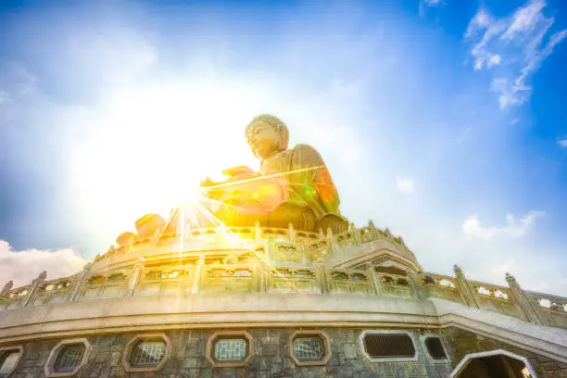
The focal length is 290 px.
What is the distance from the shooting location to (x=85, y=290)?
823 cm

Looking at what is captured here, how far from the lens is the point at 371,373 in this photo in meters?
6.98

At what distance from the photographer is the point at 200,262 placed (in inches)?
314

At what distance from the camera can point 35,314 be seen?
310 inches

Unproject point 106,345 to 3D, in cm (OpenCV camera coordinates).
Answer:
(-429, 377, 703)

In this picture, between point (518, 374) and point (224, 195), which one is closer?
point (518, 374)

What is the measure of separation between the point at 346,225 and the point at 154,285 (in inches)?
622

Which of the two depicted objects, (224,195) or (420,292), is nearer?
(420,292)

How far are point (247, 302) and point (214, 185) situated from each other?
1840cm

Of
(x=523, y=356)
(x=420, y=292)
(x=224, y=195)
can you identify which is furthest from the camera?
(x=224, y=195)

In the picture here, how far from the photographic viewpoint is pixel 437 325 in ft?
27.3

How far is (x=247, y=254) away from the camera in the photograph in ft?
44.2

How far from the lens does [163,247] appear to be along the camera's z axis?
15.0 metres

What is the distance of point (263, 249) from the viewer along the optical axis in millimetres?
13383

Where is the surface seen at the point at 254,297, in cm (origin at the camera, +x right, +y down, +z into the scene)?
(-74, 278, 743)

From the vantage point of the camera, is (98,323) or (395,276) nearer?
(98,323)

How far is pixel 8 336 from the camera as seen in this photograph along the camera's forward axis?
305 inches

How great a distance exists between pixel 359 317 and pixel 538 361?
427 centimetres

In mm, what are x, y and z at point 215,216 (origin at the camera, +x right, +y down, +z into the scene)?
(-4733, 1900, 20234)

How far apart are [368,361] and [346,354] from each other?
549 mm

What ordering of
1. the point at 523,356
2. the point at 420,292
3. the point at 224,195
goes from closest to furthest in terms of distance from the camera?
the point at 523,356, the point at 420,292, the point at 224,195

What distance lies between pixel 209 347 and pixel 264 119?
2569 centimetres

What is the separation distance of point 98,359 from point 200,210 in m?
14.8
